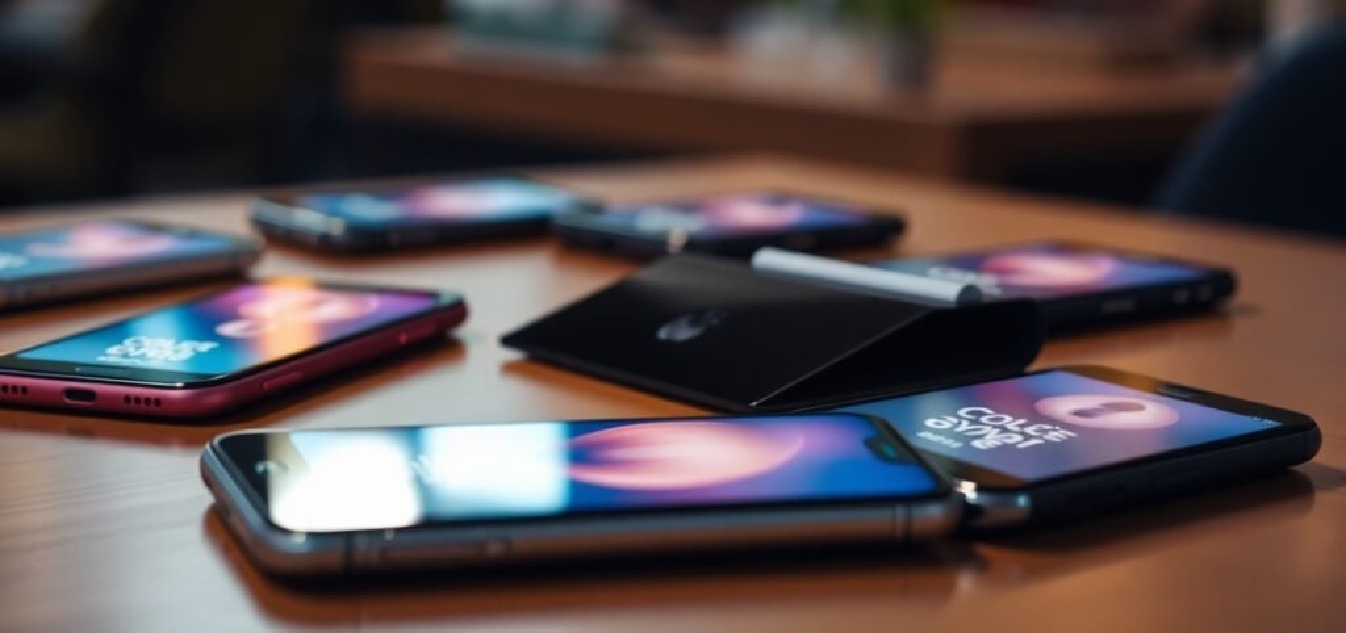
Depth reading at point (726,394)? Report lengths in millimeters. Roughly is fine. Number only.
603

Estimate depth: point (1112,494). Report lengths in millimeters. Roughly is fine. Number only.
528

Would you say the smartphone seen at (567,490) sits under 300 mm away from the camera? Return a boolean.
false

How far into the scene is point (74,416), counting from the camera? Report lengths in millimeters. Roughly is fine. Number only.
598

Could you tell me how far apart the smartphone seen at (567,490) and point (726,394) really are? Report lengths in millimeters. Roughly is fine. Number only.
108

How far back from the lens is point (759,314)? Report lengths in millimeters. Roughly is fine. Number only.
646

